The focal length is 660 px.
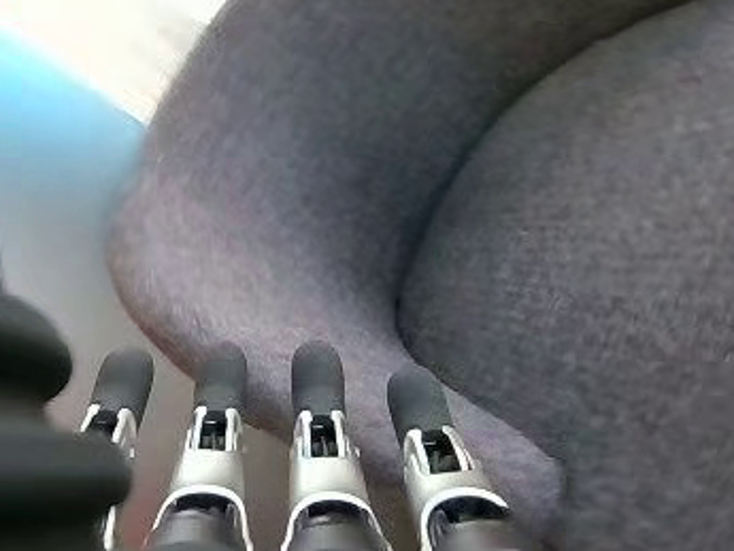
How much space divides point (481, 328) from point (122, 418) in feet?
1.934

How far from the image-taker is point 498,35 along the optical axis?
0.848m

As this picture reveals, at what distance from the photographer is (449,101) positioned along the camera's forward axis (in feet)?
2.969

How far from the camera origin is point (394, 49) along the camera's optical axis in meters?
0.877

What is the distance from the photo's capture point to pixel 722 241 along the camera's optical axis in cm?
53.0

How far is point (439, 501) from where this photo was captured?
11.8 centimetres

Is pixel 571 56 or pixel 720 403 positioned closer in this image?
pixel 720 403

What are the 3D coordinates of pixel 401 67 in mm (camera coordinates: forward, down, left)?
(885, -276, -41)

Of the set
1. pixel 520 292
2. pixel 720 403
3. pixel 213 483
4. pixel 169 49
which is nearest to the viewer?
pixel 213 483

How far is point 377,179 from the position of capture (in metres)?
0.903

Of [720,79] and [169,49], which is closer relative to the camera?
[720,79]

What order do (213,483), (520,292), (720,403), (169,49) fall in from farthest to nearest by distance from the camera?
(169,49)
(520,292)
(720,403)
(213,483)

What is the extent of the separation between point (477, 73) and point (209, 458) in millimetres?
835

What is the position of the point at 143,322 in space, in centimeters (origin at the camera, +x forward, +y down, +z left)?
(61.1, 4.5, 21.2)

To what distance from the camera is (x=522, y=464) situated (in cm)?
52.9

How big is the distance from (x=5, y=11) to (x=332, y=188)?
3.516ft

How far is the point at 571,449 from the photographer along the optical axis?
54.6 cm

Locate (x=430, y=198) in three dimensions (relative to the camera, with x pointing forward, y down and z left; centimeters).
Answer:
(92.6, -10.5, -8.1)

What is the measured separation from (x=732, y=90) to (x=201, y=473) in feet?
1.968

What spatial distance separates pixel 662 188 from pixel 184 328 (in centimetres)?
41.1

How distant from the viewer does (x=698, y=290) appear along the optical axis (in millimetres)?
525

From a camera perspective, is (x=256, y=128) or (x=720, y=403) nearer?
(x=720, y=403)

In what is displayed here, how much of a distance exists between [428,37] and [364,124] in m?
0.134
